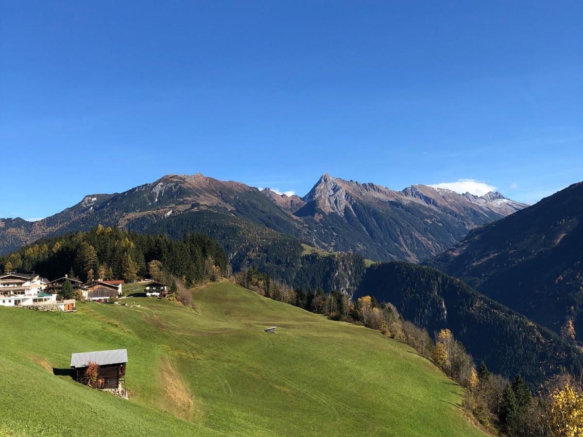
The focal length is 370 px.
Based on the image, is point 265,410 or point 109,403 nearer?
point 109,403

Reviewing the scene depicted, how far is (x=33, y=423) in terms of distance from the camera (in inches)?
1100

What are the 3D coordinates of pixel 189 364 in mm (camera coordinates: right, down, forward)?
(-19772, 28319, 72188)

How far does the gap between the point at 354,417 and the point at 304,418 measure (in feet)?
32.8

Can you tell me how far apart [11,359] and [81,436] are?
22.2 meters

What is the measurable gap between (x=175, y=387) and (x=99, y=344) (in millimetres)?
19331

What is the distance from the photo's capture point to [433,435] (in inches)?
2589

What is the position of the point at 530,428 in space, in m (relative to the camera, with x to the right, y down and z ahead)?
(49.92, 43.83, 78.06)

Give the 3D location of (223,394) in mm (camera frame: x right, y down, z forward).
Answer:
(-11357, 29303, 62125)

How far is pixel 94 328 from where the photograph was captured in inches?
2876

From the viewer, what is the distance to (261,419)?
55.2 m

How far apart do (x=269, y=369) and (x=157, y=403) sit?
32797 mm

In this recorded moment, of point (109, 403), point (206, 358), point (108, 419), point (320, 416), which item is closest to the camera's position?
point (108, 419)

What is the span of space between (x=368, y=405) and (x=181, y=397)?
3534 centimetres

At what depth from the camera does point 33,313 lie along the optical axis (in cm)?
7125

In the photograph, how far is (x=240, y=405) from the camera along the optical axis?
193 feet

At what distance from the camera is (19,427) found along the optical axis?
26516 millimetres

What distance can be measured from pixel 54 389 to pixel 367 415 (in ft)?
165

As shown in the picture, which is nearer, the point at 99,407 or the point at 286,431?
the point at 99,407

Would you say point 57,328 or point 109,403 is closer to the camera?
point 109,403

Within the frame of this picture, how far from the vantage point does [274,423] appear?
181 feet

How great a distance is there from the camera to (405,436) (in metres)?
62.6

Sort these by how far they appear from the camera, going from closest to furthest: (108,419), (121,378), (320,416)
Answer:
(108,419)
(121,378)
(320,416)
